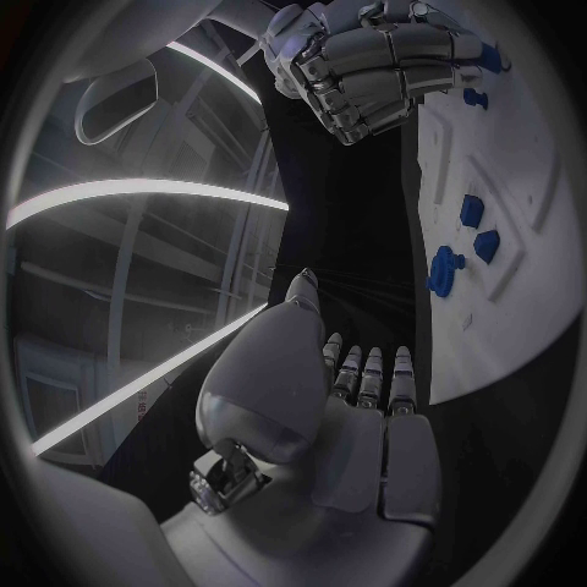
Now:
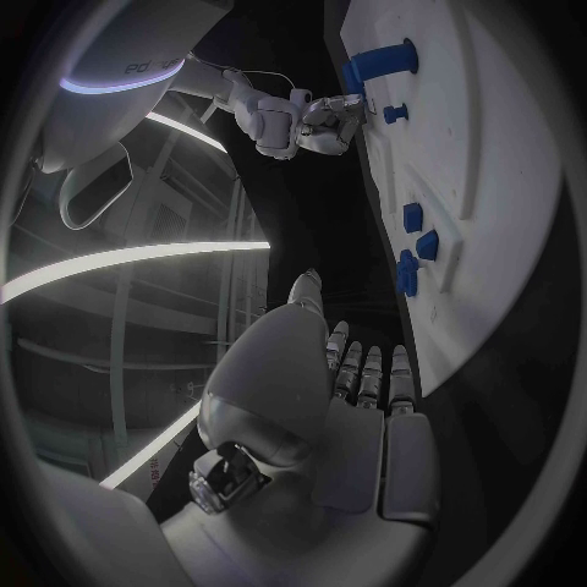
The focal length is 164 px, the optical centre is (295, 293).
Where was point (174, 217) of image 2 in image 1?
[195, 157]
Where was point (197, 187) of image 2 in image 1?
[222, 132]
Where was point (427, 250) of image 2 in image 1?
[485, 248]
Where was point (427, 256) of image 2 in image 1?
[484, 255]
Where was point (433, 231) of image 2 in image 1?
[495, 232]
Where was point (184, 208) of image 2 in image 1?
[206, 150]
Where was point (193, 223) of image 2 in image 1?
[214, 167]
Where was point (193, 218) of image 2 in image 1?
[214, 161]
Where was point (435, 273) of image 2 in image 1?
[486, 277]
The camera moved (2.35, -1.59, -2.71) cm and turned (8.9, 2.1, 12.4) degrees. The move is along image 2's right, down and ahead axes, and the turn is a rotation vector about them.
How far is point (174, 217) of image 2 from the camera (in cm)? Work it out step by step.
Match in image 1: (195, 157)
Lens distortion: too large to triangulate
Depth by eye ≈ 201.7 cm
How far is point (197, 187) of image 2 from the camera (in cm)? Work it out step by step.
Match in image 1: (222, 132)
Lens distortion: too large to triangulate
Depth by eye ≈ 241.7 cm
